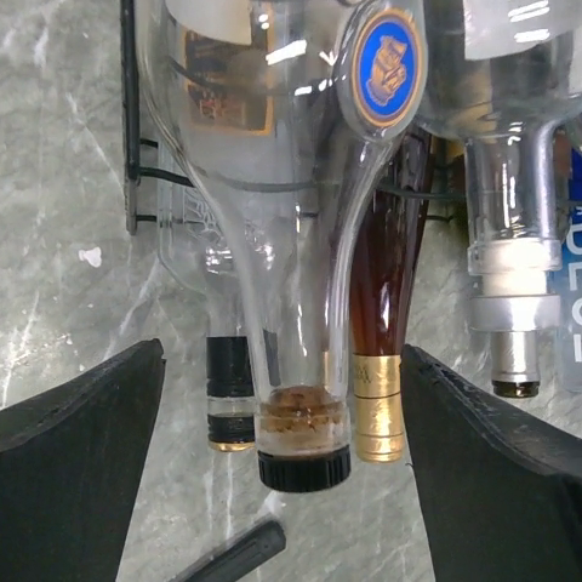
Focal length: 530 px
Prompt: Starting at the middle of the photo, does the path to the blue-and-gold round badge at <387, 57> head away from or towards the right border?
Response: towards

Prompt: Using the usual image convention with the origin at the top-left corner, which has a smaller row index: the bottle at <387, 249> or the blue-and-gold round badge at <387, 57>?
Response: the blue-and-gold round badge

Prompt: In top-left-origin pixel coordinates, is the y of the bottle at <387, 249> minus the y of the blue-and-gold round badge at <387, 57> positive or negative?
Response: positive

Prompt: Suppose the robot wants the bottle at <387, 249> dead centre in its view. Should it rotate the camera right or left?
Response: right

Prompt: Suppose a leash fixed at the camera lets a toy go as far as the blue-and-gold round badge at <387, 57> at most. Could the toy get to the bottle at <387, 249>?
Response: no

